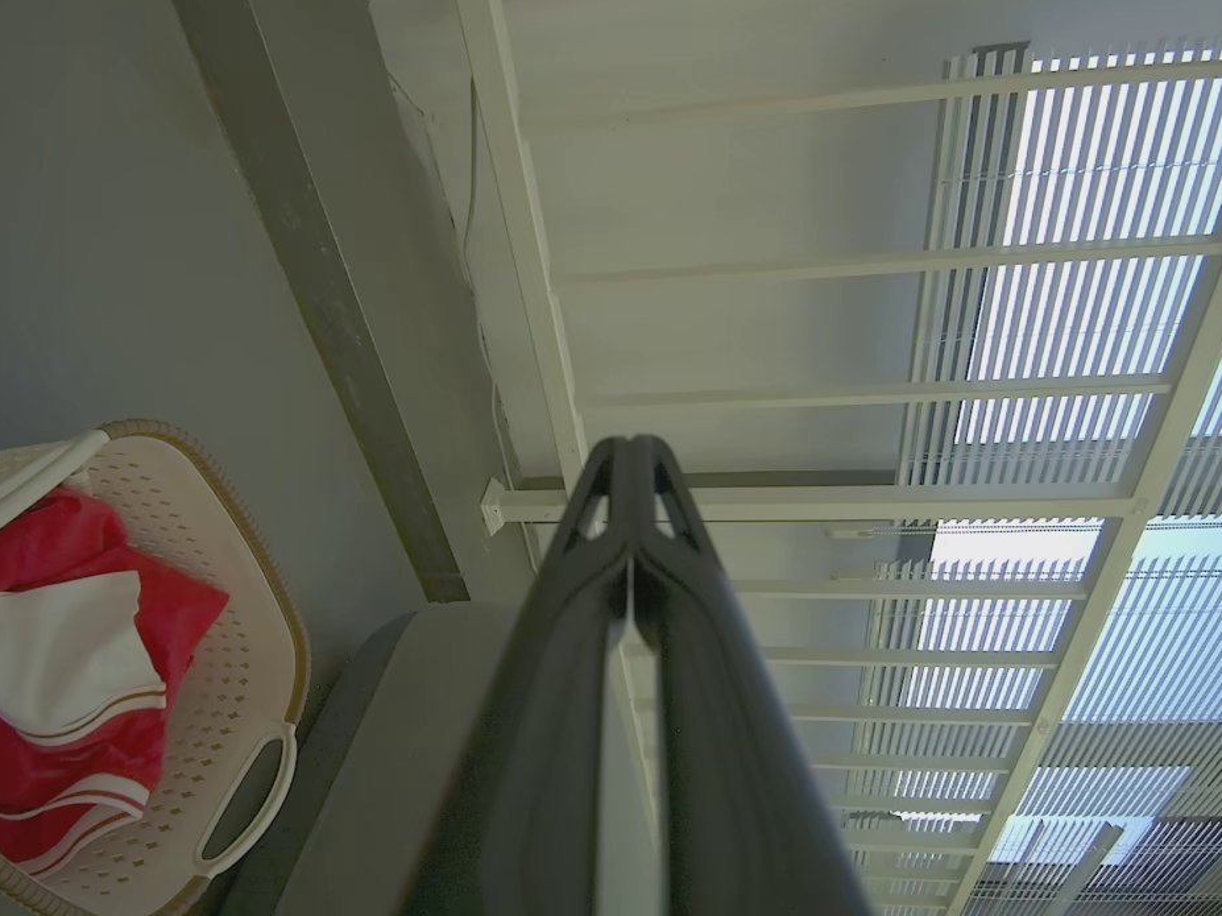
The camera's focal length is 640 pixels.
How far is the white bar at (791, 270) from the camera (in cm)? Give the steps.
Actual span ≈ 83.3 cm
Endpoints: (555, 285), (1221, 243)
Span in pixels = √((1221 - 555)² + (285 - 243)²) = 667 px
Distance = focal length · actual span / span in pixels = 640 · 83.3 / 667 = 79.9 cm
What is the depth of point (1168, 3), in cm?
75.6
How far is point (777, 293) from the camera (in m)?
1.063
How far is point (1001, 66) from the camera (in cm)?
82.1
